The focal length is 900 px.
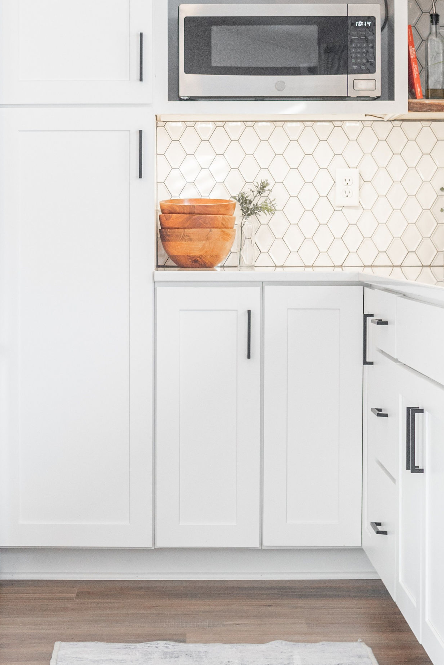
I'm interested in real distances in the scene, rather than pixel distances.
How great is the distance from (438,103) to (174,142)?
2.96 ft

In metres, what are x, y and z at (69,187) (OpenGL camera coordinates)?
(-0.45, 0.43, -2.61)

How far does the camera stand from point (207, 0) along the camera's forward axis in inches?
116

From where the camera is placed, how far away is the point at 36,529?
2671 millimetres

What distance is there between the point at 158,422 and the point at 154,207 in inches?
25.1

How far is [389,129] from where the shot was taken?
3.22 meters

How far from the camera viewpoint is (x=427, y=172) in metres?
3.23

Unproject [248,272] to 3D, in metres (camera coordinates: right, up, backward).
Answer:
(0.08, 0.18, -2.70)

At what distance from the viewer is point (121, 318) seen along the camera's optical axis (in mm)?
2649

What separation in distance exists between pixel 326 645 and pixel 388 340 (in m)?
0.78

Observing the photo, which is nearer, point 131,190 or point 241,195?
point 131,190

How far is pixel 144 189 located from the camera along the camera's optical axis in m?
2.63

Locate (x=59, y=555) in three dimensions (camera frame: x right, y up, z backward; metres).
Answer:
(-0.49, -0.67, -2.76)

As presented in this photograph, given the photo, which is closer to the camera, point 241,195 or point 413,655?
point 413,655

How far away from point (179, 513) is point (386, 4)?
5.73 feet

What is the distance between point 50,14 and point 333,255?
1314 mm

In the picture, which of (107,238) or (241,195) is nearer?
(107,238)

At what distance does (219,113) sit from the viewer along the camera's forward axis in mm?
2842

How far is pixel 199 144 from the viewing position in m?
3.16

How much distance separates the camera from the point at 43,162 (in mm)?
2589

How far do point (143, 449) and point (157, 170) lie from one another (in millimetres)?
1045
